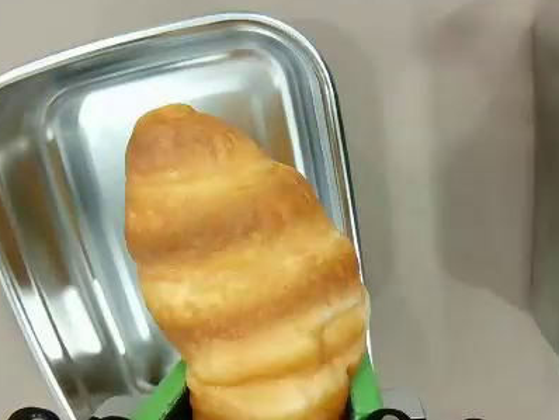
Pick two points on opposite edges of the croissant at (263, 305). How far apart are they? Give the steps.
True size ≈ 4.8 cm
Endpoints: (170, 343), (358, 268)
Size in pixels = √((358 - 170)² + (343 - 268)²) = 202 px
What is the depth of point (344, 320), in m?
0.118
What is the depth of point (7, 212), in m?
0.173
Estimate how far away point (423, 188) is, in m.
0.220
